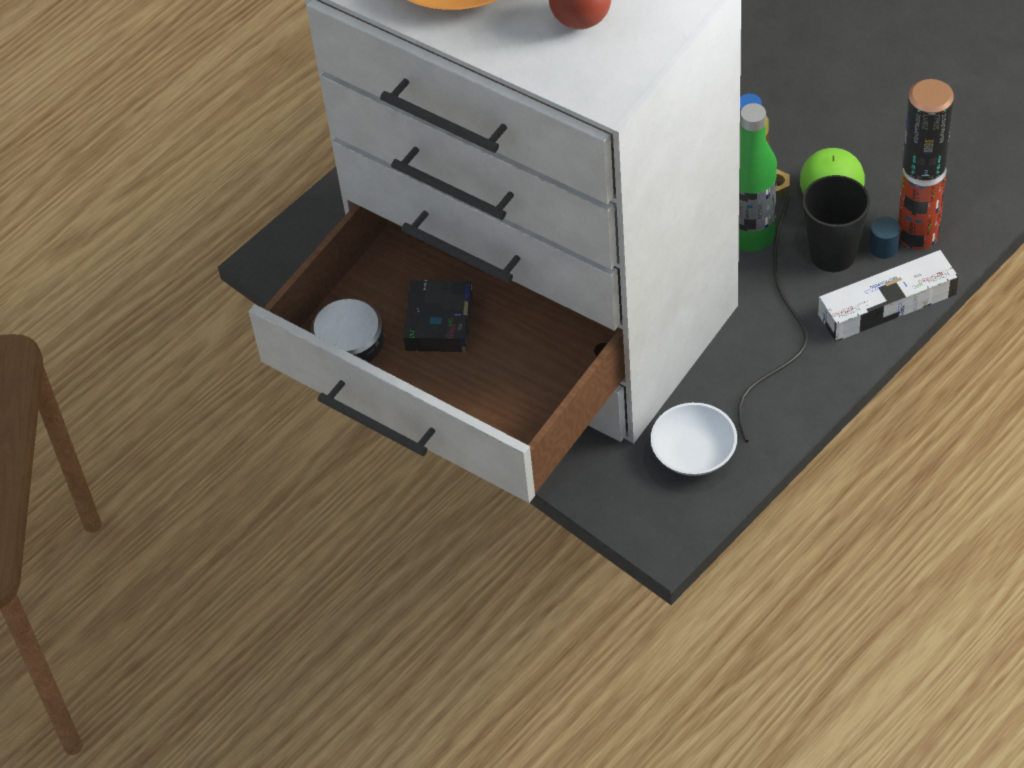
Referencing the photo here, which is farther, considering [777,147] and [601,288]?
[777,147]

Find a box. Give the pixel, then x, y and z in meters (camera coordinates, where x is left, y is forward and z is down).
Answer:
(887, 295), at (-0.463, 3.112, -0.109)

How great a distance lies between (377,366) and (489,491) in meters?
0.897

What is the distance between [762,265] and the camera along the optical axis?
3.201 metres

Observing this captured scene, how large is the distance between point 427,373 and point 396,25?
1.534 feet

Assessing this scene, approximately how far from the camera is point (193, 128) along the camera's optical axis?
14.233ft

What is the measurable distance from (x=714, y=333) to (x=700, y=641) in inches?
27.79

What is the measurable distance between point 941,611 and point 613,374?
0.979 m

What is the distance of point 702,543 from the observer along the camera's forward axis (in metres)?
2.967

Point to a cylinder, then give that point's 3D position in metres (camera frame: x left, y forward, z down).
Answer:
(884,237), at (-0.467, 3.161, -0.184)

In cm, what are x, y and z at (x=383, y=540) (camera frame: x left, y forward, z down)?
(19.5, 382.5, 23.7)

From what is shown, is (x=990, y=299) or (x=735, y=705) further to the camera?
(x=990, y=299)

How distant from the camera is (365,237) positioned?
3.082 meters

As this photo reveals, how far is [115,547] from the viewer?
3.850m

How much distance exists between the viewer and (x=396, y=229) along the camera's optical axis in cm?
311.4

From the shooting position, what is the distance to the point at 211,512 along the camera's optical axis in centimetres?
387.6

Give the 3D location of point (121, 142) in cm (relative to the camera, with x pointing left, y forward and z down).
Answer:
(67.0, 433.0, -41.5)

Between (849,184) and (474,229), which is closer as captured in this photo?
(474,229)

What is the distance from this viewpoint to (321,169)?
4265 mm
